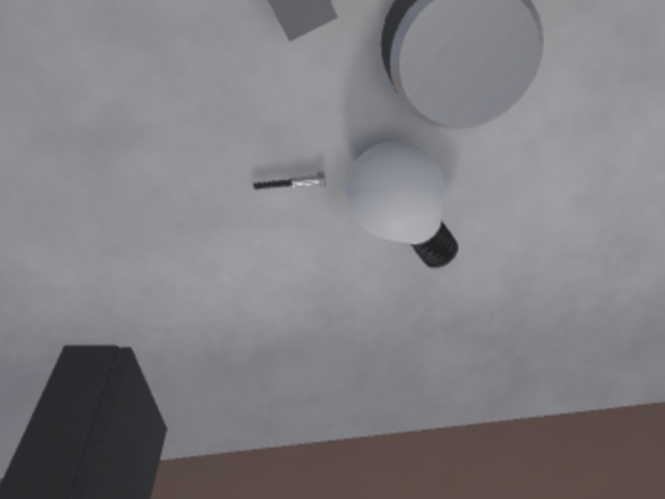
| viewer distance to the can at [460, 45] (inches) | 14.3 |
| the can at [460, 45] / the bolt at [293, 182] distance (inches) | 5.1 |
| depth reading for the bolt at [293, 182] (inches) | 16.9 |
| the spot at pixel [9, 284] depth value (inches) | 17.9 |
| line length the spot at pixel [118, 79] to the spot at pixel [9, 284] (inches) | 6.2 |
| 3D dist the spot at pixel [341, 478] to the spot at pixel [93, 328] (inches) | 14.8 |
| the spot at pixel [548, 273] z distance from camera (inches) | 20.1 |
